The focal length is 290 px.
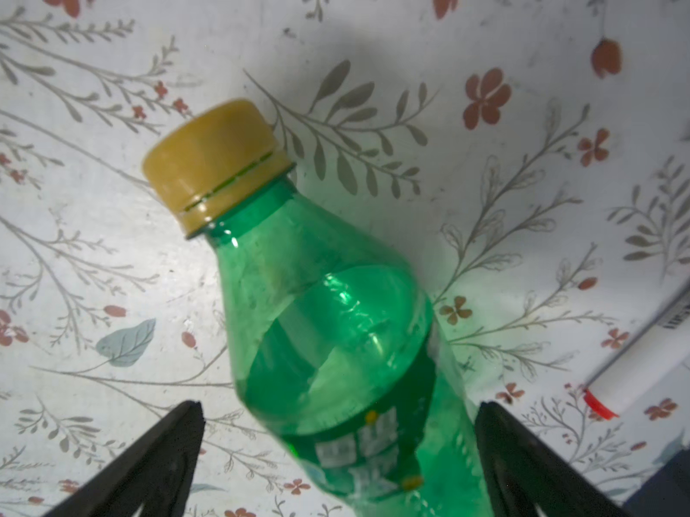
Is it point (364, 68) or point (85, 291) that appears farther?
point (85, 291)

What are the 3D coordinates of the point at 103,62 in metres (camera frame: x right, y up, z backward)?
(-0.073, 0.056, -0.085)

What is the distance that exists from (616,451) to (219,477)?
23.7 centimetres

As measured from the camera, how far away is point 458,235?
11.6 centimetres

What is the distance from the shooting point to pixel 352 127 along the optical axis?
0.318ft

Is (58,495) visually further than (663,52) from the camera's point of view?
Yes

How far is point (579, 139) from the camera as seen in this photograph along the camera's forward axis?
0.104 metres

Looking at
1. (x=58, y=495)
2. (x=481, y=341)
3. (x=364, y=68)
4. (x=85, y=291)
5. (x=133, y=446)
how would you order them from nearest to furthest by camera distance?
(x=133, y=446) < (x=364, y=68) < (x=85, y=291) < (x=481, y=341) < (x=58, y=495)

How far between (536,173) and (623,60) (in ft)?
0.127

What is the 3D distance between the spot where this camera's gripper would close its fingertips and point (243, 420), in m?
0.081

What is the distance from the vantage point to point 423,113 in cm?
9.7

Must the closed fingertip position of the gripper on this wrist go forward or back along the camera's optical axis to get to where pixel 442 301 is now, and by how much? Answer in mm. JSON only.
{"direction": "forward", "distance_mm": 33}

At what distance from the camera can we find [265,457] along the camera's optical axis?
0.164 metres

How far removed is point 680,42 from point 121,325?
22.4 cm

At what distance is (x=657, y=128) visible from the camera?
0.339 ft

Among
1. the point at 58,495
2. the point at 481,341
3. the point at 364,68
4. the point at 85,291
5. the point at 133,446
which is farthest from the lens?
the point at 58,495

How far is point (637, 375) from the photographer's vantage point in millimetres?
137

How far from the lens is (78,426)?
146 mm

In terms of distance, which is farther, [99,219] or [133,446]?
[99,219]

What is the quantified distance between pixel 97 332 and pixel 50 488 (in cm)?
11.8

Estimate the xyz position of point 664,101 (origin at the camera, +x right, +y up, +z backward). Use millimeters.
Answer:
(109, 50, -100)

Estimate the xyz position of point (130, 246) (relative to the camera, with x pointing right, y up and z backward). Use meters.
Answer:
(-0.082, 0.004, -0.109)

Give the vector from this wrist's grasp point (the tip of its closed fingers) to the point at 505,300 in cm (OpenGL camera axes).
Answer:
(7.4, 3.1, -3.5)

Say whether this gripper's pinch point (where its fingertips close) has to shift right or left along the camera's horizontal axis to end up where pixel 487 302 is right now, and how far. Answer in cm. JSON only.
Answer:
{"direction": "right", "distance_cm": 6.5}

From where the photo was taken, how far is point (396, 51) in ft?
0.292

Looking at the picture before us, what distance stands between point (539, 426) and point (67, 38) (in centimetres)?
25.5

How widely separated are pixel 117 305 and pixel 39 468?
0.121 m
